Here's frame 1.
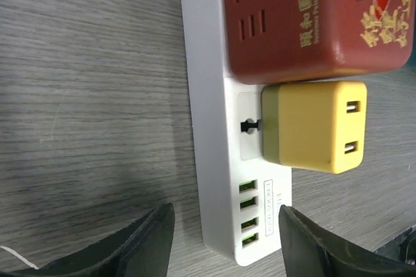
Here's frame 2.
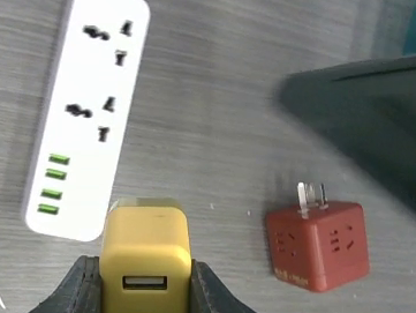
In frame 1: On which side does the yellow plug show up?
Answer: right
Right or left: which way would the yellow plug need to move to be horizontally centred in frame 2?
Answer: right
